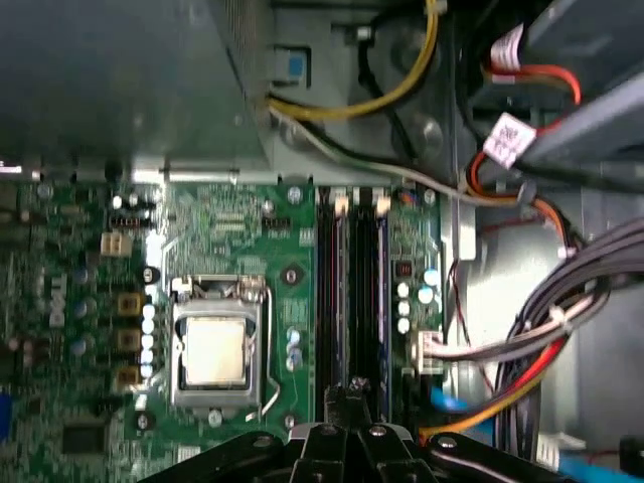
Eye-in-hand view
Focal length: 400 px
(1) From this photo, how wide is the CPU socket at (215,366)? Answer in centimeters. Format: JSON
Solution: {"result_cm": 4.5}
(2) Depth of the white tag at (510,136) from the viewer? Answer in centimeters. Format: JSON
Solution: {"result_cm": 14.5}
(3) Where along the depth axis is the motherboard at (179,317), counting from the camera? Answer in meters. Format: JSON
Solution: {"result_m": 0.203}
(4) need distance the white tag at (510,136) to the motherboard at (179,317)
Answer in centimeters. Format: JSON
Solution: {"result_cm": 17.1}
